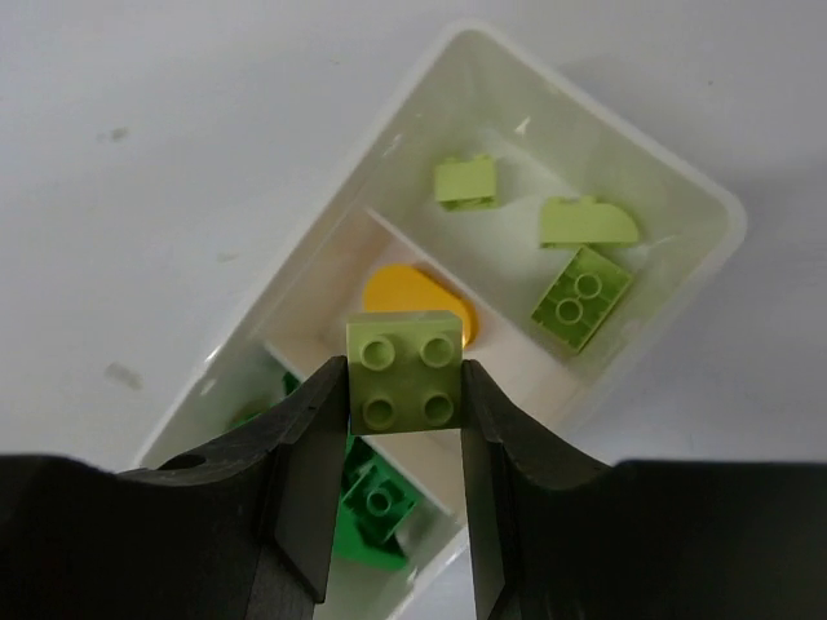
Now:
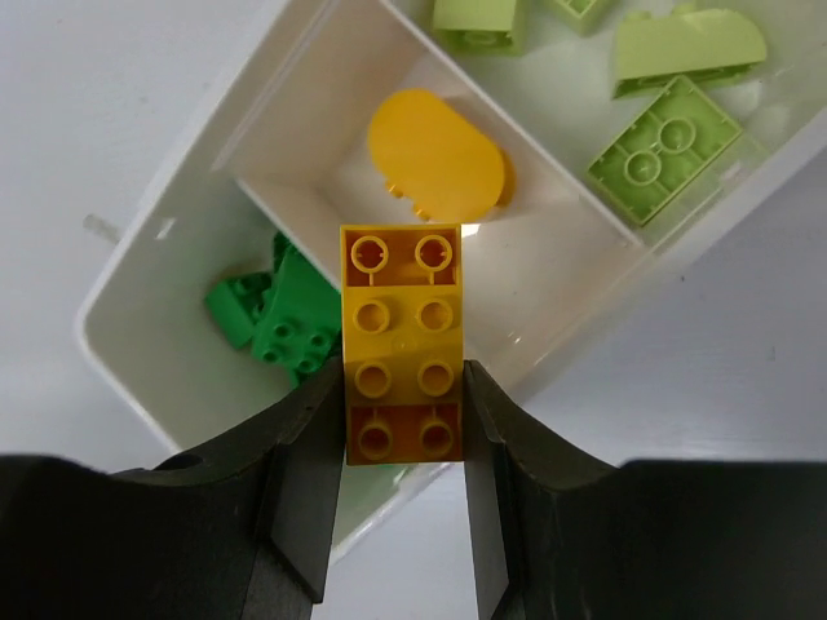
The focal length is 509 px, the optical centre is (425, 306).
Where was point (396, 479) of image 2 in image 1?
[409, 579]
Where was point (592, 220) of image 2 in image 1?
[538, 347]
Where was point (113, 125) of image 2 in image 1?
[137, 291]
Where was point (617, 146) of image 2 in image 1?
[548, 297]
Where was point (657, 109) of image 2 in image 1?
[571, 268]
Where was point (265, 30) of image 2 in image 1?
[294, 245]
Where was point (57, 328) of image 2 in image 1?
hidden
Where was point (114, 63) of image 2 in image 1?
[140, 242]
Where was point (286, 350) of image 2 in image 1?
hidden
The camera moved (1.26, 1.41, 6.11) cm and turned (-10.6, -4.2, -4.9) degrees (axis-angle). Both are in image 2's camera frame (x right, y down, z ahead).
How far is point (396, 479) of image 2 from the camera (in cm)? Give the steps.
Match in image 1: (409, 579)
Lens distortion: small
Without the rotation = (409, 579) rotated by (10.6, 4.2, 4.9) degrees = (429, 467)
Disparity in x = 429 - 396 = 33 px
Pixels from centre = 429 - 425 = 4 px
Depth = (focal length * move right - pixels from centre * move ahead) / disparity = (509 * 1.26 - 4 * 6.11) / 33 = (641.34 - 24.44) / 33 = 616.9 / 33 = 18.7 cm
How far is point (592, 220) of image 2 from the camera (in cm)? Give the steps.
Match in image 1: (538, 347)
Lens distortion: small
Without the rotation = (538, 347) rotated by (10.6, 4.2, 4.9) degrees = (578, 264)
Disparity in y = 264 - 220 = 44 px
Pixels from centre = 264 - 306 = -42 px
Depth = (focal length * move down - pixels from centre * move ahead) / disparity = (509 * 1.41 - (-42) * 6.11) / 44 = (717.69 - (-256.62)) / 44 = 974.31 / 44 = 22.1 cm
